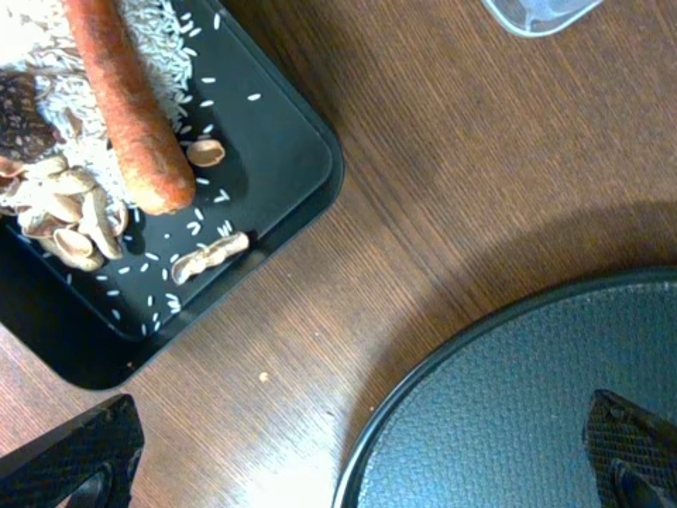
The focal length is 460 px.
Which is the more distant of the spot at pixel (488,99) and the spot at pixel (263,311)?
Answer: The spot at pixel (263,311).
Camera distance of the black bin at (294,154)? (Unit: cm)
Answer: 24.0cm.
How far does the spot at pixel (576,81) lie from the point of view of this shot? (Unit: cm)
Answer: 22.0cm.
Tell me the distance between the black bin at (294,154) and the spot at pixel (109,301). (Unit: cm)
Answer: 13.9cm.
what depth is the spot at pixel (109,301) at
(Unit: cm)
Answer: 27.3cm.
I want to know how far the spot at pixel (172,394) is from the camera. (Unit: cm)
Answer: 28.6cm.
